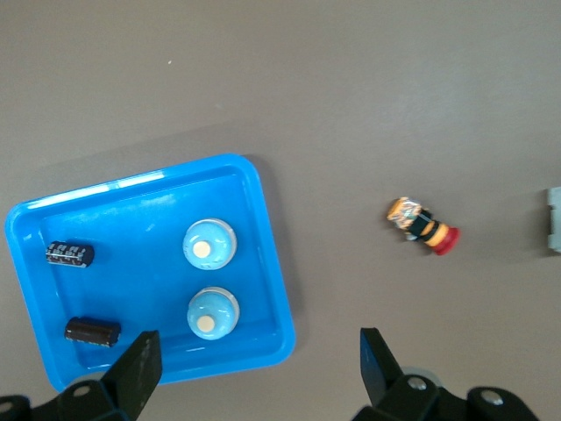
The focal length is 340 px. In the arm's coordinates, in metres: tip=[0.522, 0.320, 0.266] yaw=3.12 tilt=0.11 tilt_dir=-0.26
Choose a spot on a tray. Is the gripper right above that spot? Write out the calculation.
Tray: pixel (138, 284)
Spot straight below the gripper: (293, 240)
Offset right in the image ~ -0.204 m
Offset up in the image ~ -0.059 m
Image right, in the arm's axes = (cos(yaw), sin(yaw)) = (cos(3.12), sin(3.12)) = (-1.000, 0.022)
Image up, in the arm's axes = (-sin(yaw), cos(yaw)) = (-0.022, -1.000)
Move = offset right * image right + offset up * image up = -0.204 * (-1.000, 0.022) + (-0.059) * (-0.022, -1.000) = (0.205, 0.055) m
Target = tip + move = (0.522, 0.320) + (0.205, 0.055) = (0.727, 0.375) m
Distance to move = sqrt(0.205**2 + 0.055**2) = 0.212 m
Lined up (within 0.02 m)? 0.212 >= 0.02, so no
